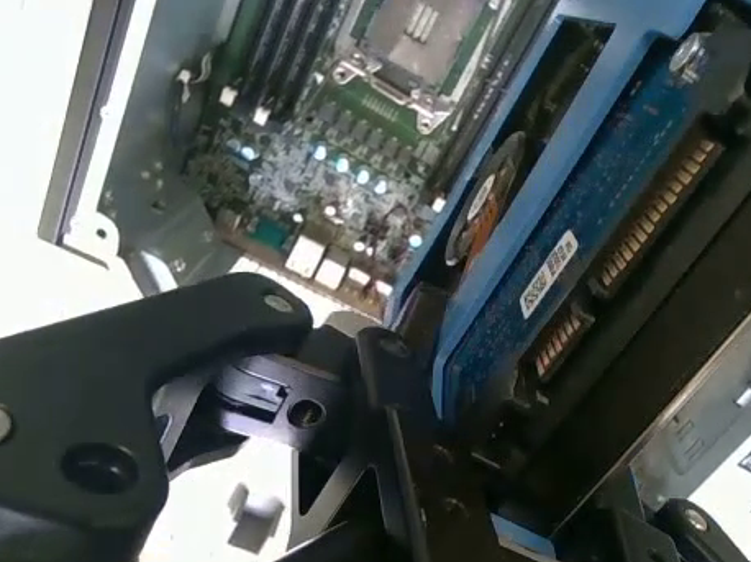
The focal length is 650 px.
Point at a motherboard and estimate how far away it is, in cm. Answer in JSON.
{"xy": [351, 89], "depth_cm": 38.5}
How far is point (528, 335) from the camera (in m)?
0.104
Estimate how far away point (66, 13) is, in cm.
24.1
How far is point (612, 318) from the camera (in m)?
0.094
